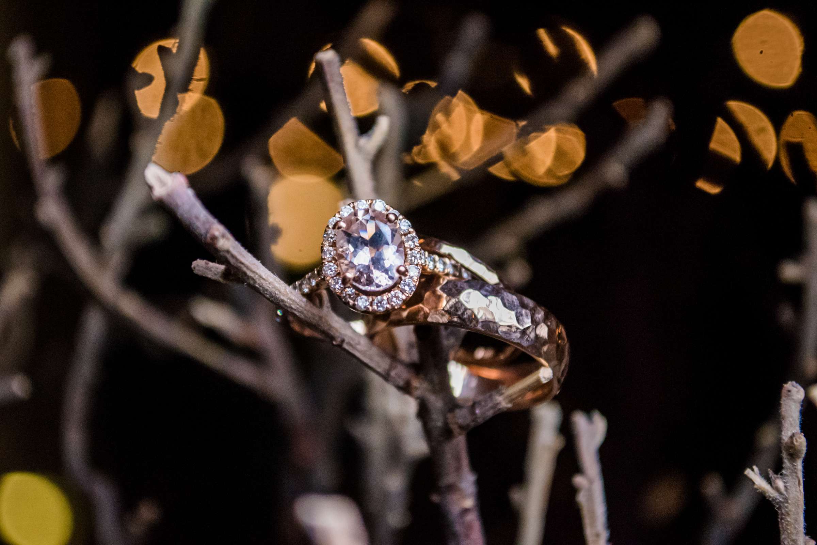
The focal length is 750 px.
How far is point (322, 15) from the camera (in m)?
0.14
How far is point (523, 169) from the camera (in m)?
0.13
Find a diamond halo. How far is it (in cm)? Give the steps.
Pixel: (371, 257)
Opposite edges: (355, 201), (386, 311)
Size in the image = sqrt((386 - 355)**2 + (311 - 201)**2) = 114 px
Physical size ~ 1.0 cm
Depth = focal length * physical size / size in the image = 750 * 1.0 / 114 = 6.6 cm
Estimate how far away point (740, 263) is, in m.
0.11
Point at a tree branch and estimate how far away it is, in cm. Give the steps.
Pixel: (92, 258)
Opposite edges: (9, 50), (266, 398)
Size in the image = sqrt((266 - 9)**2 + (398 - 50)**2) = 433 px
Physical size ~ 5.3 cm
Depth = focal length * physical size / size in the image = 750 * 5.3 / 433 = 9.2 cm
